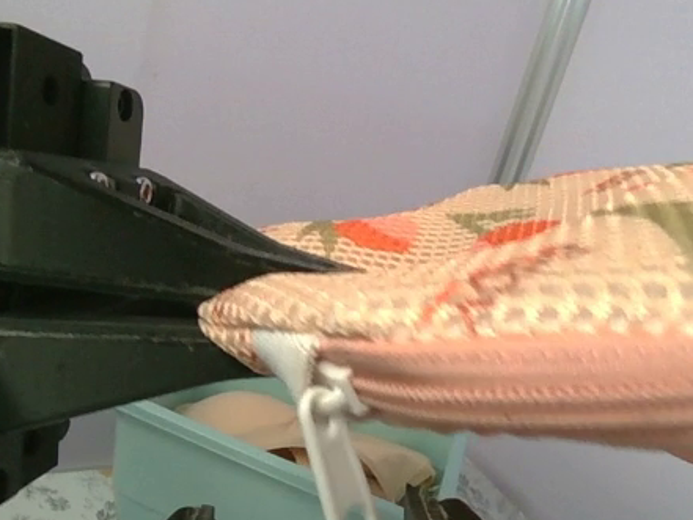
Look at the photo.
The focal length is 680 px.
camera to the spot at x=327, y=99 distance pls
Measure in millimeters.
674
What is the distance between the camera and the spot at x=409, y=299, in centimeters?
7.8
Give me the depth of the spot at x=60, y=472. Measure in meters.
0.615
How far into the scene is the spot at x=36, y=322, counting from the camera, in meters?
0.116
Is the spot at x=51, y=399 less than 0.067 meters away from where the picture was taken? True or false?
false
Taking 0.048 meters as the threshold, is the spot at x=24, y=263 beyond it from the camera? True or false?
true
